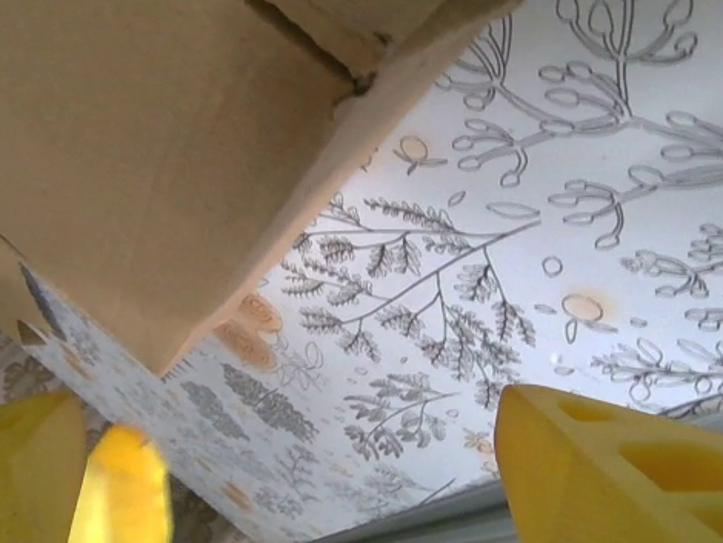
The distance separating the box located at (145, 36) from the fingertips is 0.067m.
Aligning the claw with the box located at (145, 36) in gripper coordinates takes 0.024m to the left and 0.053m up.
